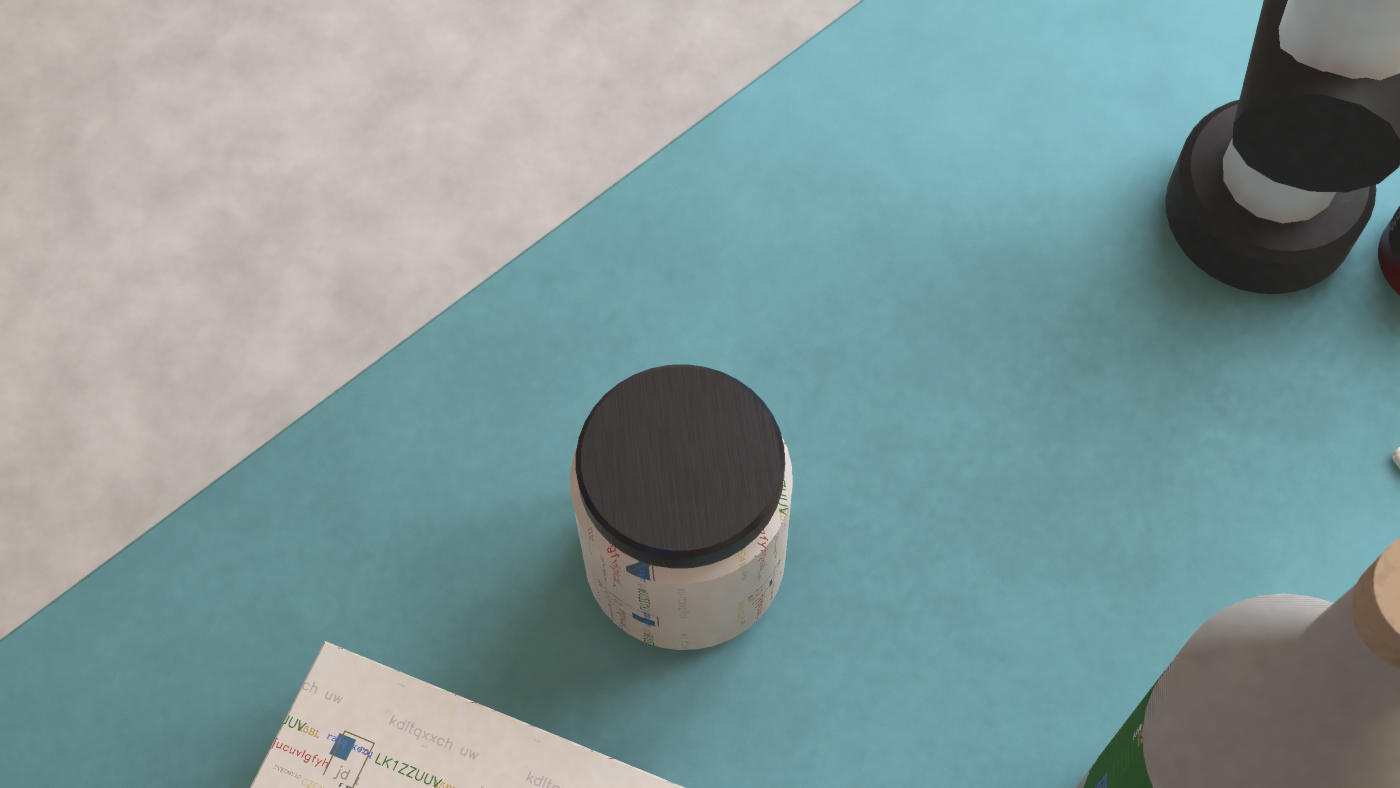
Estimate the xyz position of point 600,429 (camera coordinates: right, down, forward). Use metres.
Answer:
(-0.036, 0.013, 0.669)

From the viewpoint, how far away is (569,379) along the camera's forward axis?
31.29 inches

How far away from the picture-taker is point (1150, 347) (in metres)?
0.799

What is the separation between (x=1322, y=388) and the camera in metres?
0.790

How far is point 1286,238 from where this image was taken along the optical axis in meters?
0.780

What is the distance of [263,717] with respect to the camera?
2.411 ft

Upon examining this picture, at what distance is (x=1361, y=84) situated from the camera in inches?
27.05

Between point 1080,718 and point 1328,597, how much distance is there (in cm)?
11.5

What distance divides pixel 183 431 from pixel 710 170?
0.912 m

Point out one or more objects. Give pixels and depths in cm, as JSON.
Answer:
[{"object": "jar", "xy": [682, 505], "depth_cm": 65.6}]

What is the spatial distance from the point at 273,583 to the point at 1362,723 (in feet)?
1.441

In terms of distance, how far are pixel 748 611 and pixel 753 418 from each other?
0.091 m

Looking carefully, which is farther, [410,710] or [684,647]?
[684,647]

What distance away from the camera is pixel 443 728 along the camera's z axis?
68.0 centimetres

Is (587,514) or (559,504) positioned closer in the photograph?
(587,514)

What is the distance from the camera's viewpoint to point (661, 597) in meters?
0.682

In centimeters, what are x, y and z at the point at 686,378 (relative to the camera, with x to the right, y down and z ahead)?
(-0.5, -0.6, 67.7)

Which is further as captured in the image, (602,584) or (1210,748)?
(602,584)
